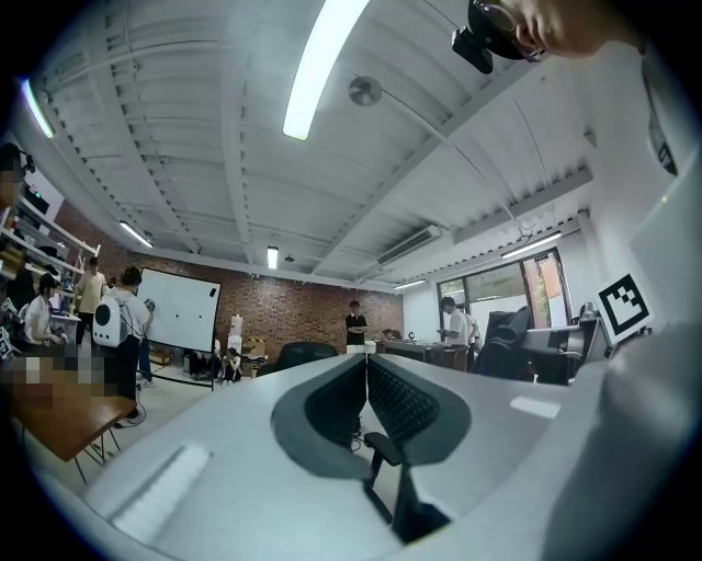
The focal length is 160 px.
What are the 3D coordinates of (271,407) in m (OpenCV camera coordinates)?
(-0.034, 0.054, 0.053)

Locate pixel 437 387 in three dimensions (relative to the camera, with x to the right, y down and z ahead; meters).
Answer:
(0.039, 0.053, 0.064)

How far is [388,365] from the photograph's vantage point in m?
0.09

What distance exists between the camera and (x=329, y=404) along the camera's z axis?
0.07 meters

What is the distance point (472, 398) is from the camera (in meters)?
0.05

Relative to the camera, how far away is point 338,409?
0.256 ft

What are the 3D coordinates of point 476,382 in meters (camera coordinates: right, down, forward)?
(0.060, 0.052, 0.061)

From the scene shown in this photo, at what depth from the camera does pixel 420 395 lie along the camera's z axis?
0.211 feet

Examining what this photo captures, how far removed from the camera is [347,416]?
0.08 m

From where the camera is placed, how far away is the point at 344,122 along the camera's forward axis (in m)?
1.29

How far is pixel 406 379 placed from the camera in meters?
0.07

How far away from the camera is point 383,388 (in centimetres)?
9.1

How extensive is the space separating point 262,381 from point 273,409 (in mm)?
24
